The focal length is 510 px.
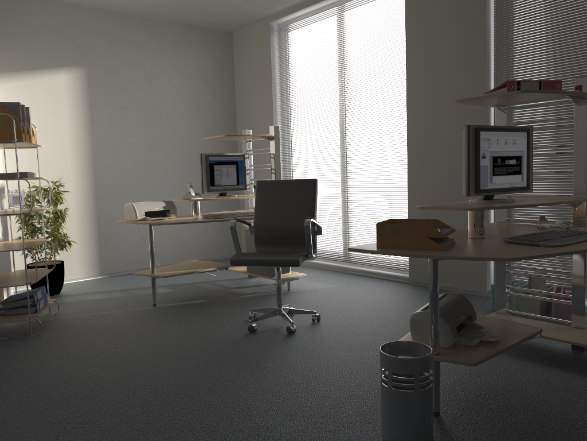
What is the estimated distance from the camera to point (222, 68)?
6.69 meters

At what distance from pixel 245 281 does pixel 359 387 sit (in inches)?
112

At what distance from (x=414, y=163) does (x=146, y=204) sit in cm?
247

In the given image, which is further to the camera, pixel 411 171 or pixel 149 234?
pixel 411 171

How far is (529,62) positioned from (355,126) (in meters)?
1.84

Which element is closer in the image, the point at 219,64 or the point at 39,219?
the point at 39,219

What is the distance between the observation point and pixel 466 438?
2.04 m

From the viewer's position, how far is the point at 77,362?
307 cm

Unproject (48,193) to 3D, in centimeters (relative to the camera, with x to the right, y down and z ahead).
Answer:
(-243, -26, 503)

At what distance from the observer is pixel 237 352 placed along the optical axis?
10.3 ft

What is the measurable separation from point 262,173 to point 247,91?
110 cm

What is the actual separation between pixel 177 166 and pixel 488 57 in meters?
3.80

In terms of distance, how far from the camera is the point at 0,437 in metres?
2.18

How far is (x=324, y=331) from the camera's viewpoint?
11.5 feet

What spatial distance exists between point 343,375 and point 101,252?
155 inches

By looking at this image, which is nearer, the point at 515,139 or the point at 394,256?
the point at 515,139

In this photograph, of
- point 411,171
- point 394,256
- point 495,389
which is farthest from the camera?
point 394,256

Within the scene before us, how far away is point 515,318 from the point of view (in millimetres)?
3188

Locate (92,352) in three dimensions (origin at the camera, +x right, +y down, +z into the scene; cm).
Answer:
(-128, 84, 324)

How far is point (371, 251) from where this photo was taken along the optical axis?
7.46 feet

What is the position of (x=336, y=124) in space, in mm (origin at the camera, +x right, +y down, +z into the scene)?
(487, -1080, 5719)

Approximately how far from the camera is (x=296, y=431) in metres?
2.15

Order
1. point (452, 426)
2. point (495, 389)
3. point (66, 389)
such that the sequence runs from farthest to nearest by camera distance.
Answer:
1. point (66, 389)
2. point (495, 389)
3. point (452, 426)
